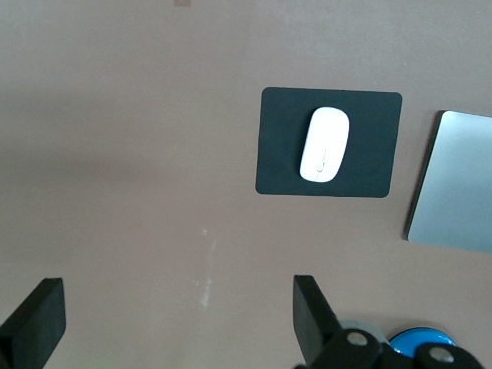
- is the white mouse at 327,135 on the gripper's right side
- yep
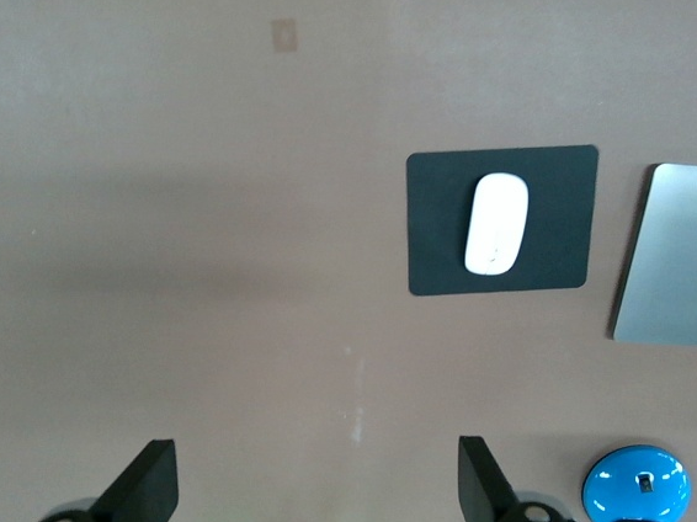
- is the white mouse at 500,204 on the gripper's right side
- yep
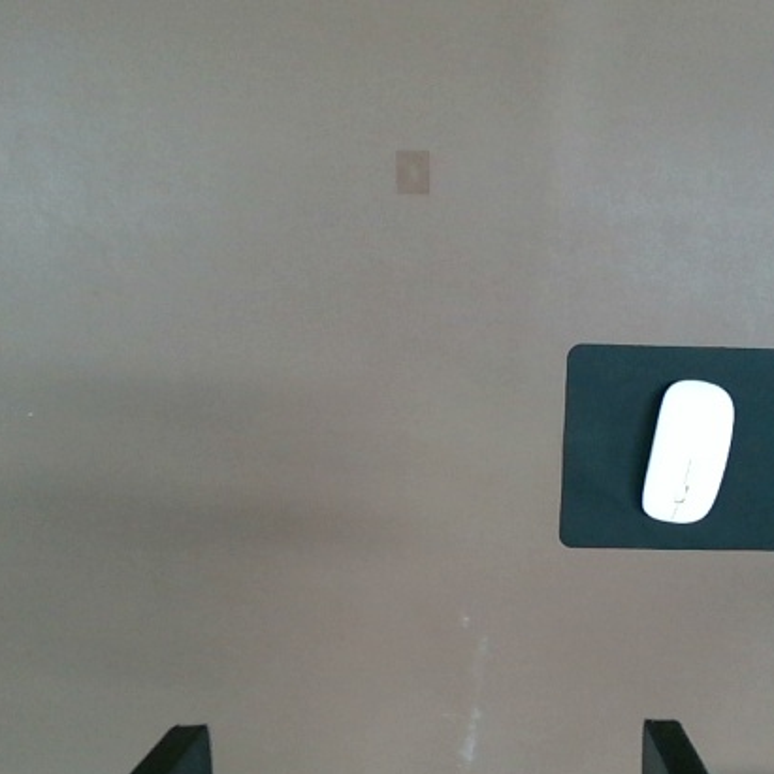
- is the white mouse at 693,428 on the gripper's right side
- yep
